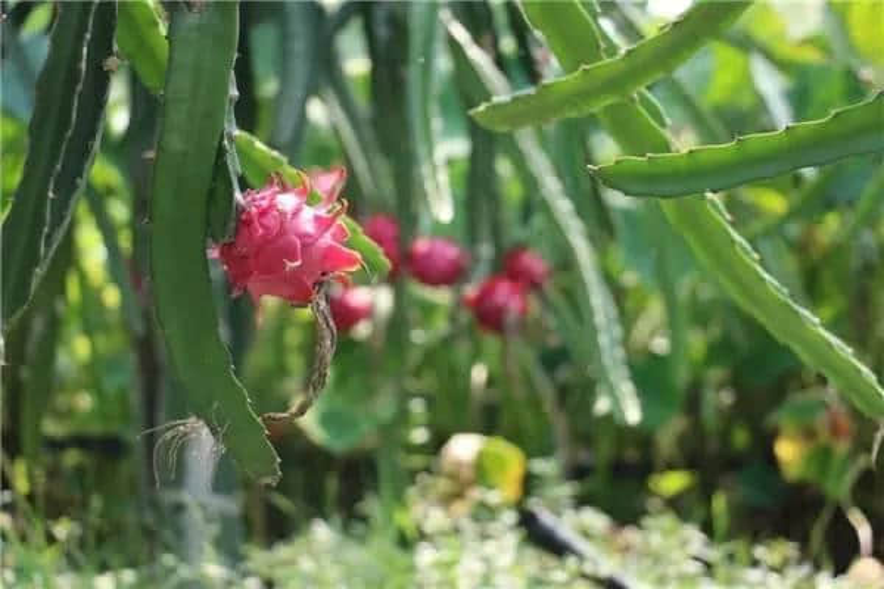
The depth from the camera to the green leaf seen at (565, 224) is 252 centimeters.
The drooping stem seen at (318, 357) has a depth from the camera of 173 centimeters.
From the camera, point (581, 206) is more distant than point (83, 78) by 72 centimeters.
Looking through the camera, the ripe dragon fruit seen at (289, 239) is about 168 centimeters away.
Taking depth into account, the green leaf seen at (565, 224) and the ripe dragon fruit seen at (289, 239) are 88 centimeters apart.
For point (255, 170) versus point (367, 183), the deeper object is point (367, 183).
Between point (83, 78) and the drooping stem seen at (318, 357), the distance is 31 centimeters.
